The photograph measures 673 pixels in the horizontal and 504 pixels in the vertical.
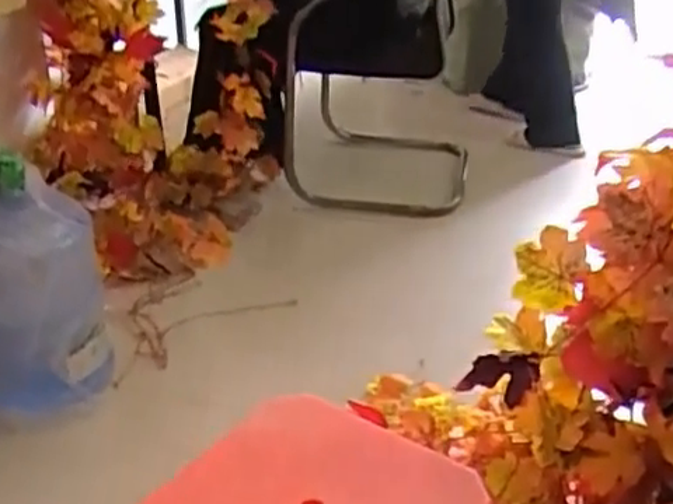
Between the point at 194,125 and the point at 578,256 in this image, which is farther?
the point at 194,125

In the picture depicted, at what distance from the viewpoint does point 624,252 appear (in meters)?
0.833

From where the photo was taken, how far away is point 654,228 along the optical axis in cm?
80.4

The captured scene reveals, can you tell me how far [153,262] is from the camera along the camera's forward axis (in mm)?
2211

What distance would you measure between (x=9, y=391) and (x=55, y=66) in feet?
3.617

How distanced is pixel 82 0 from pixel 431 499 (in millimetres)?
1795

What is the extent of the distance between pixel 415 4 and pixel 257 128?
653 millimetres

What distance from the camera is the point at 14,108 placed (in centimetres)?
226.0

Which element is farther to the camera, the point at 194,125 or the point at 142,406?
the point at 194,125

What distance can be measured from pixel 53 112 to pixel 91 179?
23.9 cm

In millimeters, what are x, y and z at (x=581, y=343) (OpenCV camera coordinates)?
(265, 99, 920)

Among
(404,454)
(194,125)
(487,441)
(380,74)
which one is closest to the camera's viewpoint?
(404,454)

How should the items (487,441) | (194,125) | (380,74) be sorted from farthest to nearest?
(380,74) > (194,125) > (487,441)

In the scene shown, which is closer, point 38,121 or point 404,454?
point 404,454

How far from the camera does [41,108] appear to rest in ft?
7.554

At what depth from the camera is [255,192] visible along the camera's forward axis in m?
2.721

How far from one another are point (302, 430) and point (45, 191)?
3.344 feet

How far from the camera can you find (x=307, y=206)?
103.30 inches

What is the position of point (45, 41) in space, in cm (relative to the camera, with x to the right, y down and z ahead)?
(-80.4, -58.3, 232.9)

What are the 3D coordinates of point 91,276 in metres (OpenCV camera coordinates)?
(-0.508, 0.051, 1.752)

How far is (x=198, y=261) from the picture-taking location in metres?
2.312

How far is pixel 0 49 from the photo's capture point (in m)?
2.202

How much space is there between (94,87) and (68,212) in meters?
0.702
